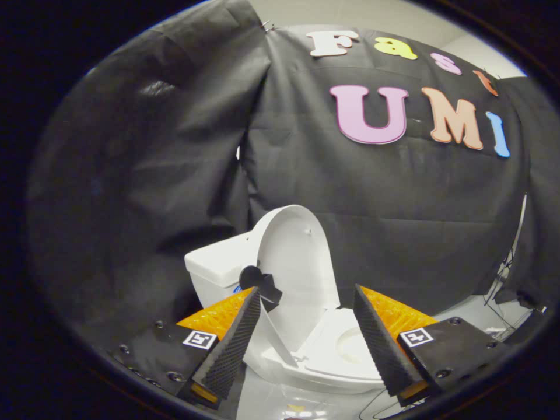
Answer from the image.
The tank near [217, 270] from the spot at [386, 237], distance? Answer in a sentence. I get 25.4 in.
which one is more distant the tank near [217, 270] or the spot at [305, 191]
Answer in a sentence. The spot at [305, 191] is the more distant one.
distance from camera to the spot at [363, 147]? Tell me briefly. Roughly 24.7 in from the viewpoint.
